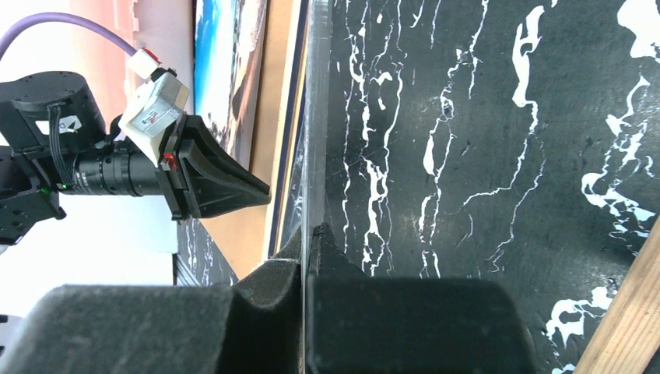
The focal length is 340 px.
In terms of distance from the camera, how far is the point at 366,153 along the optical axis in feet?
0.97

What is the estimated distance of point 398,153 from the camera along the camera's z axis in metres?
0.27

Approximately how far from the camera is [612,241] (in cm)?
16.2

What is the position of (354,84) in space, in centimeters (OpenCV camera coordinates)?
(2.1, -9.4, 29.9)

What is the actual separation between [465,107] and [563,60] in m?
0.06

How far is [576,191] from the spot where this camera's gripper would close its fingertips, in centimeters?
13.7

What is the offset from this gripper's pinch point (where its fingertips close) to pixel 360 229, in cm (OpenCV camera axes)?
(3.5, 1.8, 15.7)

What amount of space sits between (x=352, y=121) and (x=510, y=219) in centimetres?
15.8

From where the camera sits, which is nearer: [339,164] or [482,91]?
[482,91]

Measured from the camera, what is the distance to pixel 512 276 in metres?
0.20

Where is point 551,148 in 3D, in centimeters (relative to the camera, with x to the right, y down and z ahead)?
(11.9, -2.3, 18.0)

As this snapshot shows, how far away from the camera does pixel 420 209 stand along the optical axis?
252mm

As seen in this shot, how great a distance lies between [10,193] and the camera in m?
0.29

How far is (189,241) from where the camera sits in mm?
783

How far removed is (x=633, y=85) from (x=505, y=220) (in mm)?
89

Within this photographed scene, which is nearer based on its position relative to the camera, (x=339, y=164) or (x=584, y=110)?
(x=584, y=110)

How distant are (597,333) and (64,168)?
0.42 meters

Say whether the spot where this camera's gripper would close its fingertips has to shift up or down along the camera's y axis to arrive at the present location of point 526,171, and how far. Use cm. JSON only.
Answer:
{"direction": "up", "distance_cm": 2.9}

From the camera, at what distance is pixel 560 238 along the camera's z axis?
0.18 m

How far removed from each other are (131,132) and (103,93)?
384mm

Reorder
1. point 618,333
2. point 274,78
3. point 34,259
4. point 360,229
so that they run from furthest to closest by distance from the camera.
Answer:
point 34,259 → point 274,78 → point 360,229 → point 618,333

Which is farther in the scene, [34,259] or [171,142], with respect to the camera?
[34,259]

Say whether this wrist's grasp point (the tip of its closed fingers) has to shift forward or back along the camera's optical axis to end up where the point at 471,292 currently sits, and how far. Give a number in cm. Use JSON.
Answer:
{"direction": "back", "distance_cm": 11.6}

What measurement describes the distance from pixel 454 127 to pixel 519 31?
0.06m

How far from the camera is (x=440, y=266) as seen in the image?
24.1 cm

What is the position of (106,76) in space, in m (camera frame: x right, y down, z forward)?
(-0.379, -0.192, 0.564)

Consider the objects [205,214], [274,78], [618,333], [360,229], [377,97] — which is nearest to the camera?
[618,333]
